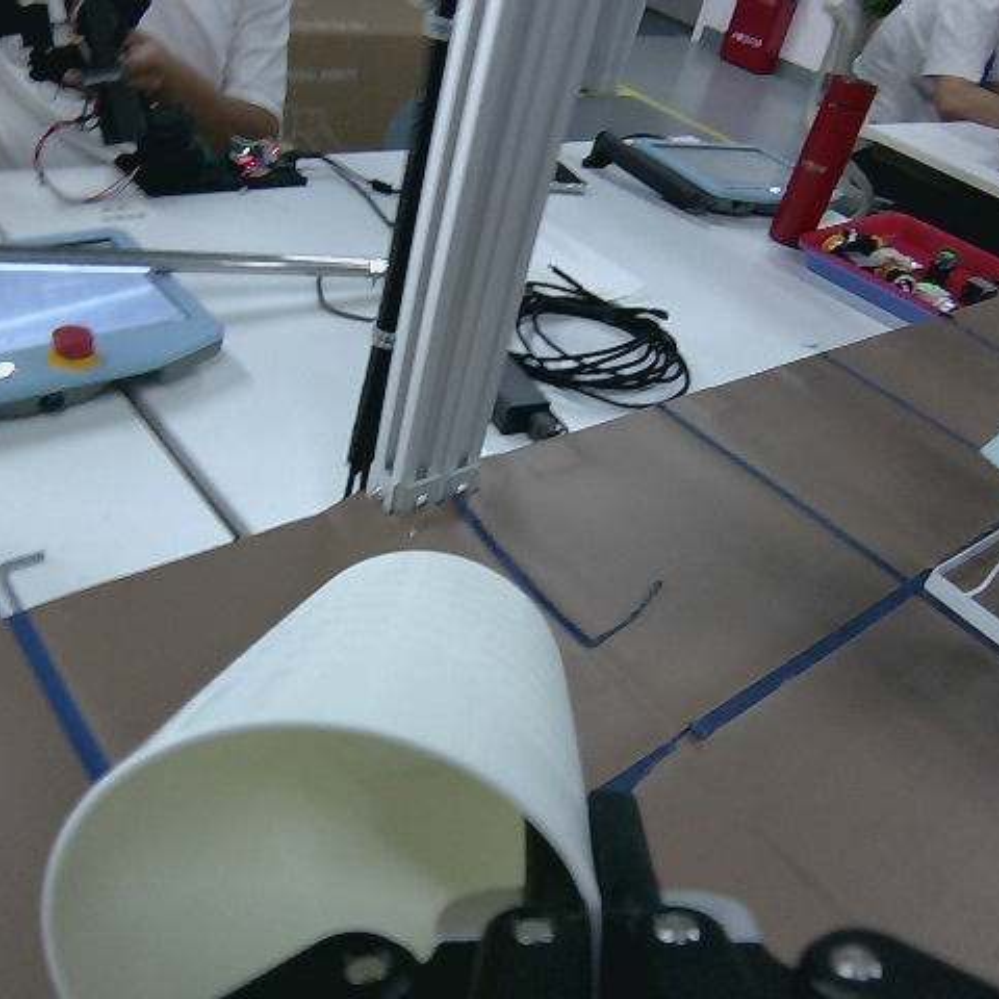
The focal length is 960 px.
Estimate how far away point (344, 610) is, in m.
0.159
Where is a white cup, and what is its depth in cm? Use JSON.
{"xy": [354, 779], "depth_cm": 19.8}
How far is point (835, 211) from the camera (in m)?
1.529
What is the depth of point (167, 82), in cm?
118.9
